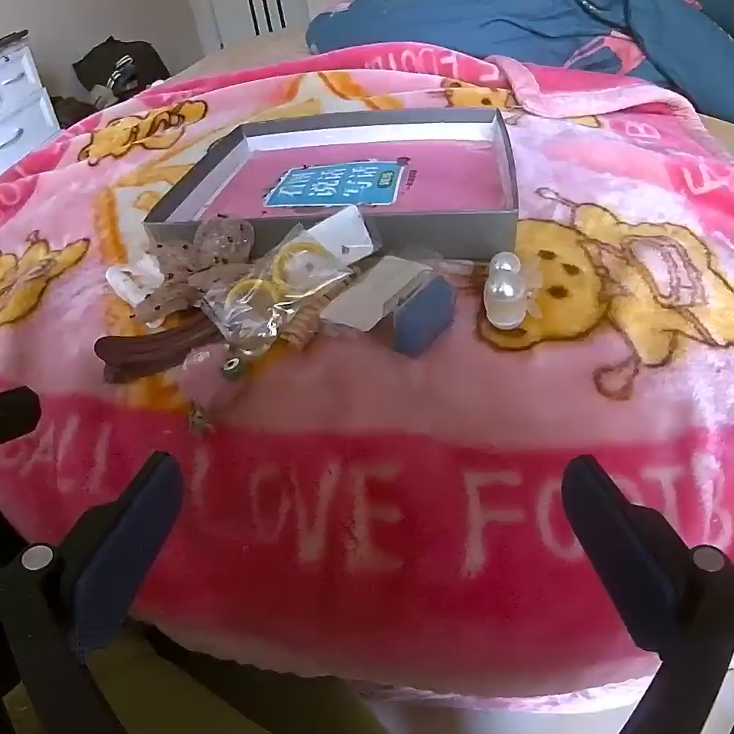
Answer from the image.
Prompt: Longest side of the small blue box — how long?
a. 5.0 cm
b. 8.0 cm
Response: a

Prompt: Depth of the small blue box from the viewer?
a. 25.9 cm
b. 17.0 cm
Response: a

